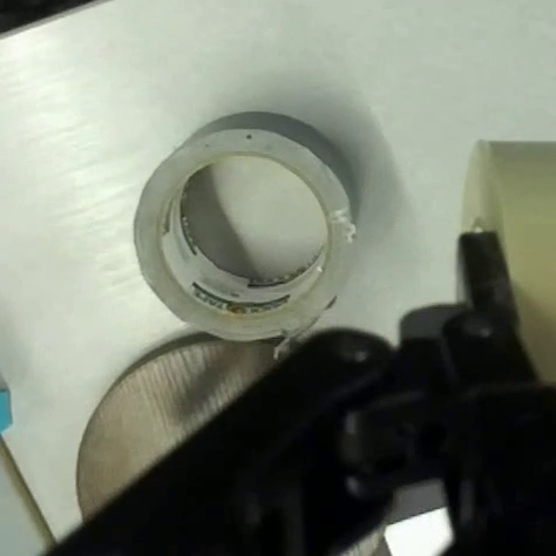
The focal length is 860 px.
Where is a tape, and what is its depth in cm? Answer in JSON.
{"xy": [238, 307], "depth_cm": 41.4}
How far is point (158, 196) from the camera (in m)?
0.392
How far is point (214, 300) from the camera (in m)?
0.415
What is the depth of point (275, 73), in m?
0.429
